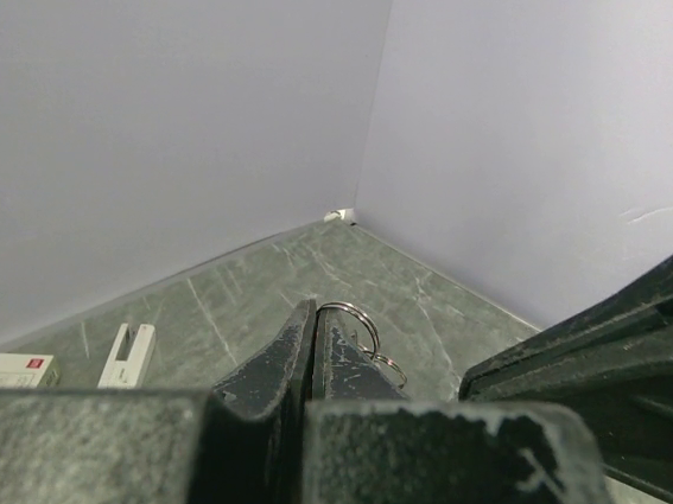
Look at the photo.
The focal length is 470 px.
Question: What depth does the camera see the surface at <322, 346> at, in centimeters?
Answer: It's about 10.8 cm away.

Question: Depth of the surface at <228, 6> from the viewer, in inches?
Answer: Approximately 21.7 in.

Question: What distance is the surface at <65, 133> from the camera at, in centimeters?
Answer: Its depth is about 49.3 cm.

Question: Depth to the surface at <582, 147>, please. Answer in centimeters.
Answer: Its depth is about 61.9 cm.

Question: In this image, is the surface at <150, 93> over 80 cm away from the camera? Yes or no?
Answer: no

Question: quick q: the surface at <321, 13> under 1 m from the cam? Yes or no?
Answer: yes

